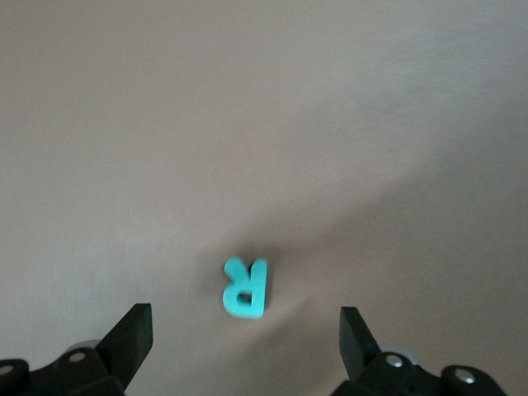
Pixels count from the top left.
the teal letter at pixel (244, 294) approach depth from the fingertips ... 4 cm.
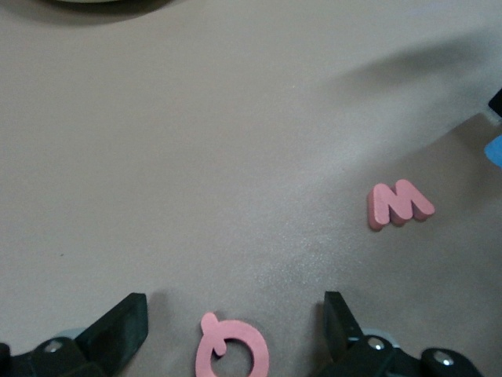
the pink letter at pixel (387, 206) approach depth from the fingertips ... 1 cm.
